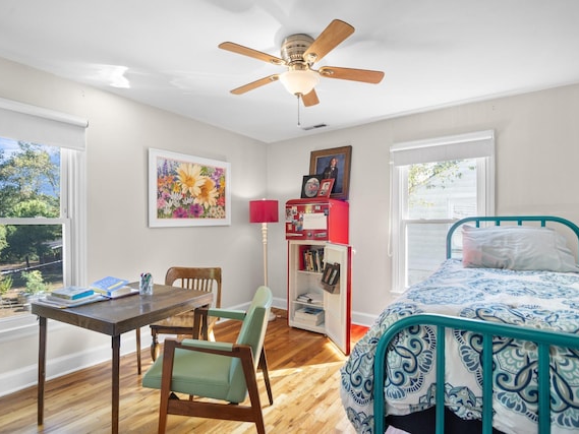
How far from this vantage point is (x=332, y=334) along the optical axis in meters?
3.25

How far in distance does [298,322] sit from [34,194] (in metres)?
2.75

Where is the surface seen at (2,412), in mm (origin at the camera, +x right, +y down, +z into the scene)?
(-1812, 1233, 1994)

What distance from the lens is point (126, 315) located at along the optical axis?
167 cm

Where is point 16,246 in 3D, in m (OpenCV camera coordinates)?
(-2.02, 0.22, 2.34)

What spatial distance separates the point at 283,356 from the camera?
9.57ft

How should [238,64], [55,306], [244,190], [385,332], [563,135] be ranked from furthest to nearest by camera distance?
[244,190], [563,135], [238,64], [55,306], [385,332]

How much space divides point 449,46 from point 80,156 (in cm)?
285

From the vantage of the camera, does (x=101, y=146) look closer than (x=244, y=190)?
Yes

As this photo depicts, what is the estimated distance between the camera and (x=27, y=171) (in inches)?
94.3

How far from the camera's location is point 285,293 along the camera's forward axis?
4.44 meters

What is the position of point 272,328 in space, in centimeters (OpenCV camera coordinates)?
(-20, 127, 366)

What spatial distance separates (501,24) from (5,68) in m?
3.23

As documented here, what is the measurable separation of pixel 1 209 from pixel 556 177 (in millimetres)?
4361

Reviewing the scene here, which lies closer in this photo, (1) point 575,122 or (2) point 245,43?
(2) point 245,43

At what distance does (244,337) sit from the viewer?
1602 mm

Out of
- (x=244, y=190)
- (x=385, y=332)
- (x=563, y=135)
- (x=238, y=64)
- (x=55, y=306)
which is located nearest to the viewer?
(x=385, y=332)

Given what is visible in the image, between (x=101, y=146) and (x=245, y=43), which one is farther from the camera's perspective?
(x=101, y=146)

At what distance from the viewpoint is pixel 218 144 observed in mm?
3832

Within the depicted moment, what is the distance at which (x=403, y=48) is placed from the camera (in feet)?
7.06

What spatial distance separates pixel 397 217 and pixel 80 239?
3.02m

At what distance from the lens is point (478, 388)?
1093 millimetres

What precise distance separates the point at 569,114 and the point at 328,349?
2902 mm
